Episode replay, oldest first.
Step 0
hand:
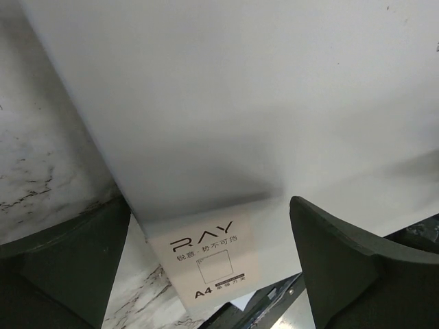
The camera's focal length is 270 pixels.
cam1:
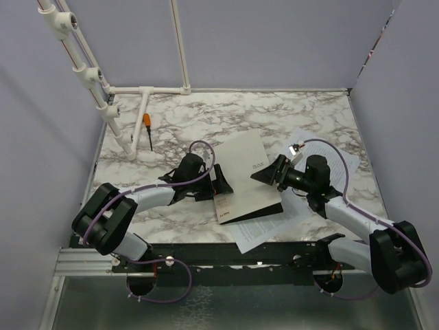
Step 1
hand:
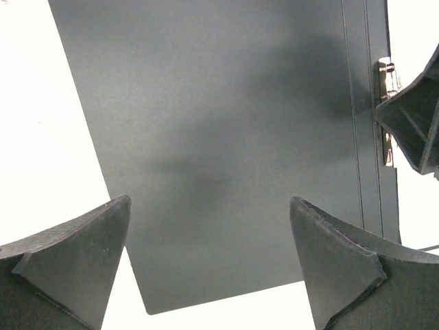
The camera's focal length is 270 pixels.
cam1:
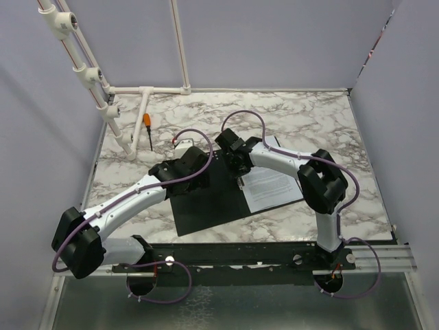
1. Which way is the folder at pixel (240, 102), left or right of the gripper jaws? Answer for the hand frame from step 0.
Right
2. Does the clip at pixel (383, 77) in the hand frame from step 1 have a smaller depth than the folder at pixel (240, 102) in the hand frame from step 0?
No
